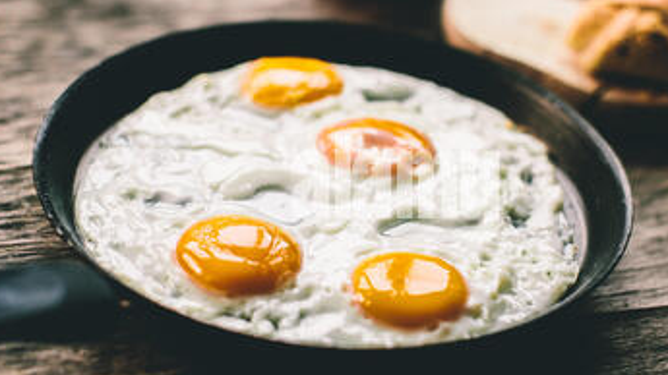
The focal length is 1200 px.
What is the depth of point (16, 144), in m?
0.50
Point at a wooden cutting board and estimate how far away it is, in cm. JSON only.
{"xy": [539, 31], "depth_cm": 59.5}
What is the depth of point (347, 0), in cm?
65.1
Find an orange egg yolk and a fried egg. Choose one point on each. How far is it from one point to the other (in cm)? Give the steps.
Orange egg yolk: pixel (239, 256), depth ≈ 40.9 cm
Fried egg: pixel (328, 207), depth ≈ 44.5 cm
Gap in the image plane ≈ 3.3 cm
Depth gap = 44.5 − 40.9 = 3.6 cm
Straight-line distance = √(gap in the image plane² + depth gap²) = √(3.3² + 3.6²) = 4.9 cm
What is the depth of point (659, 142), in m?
0.56
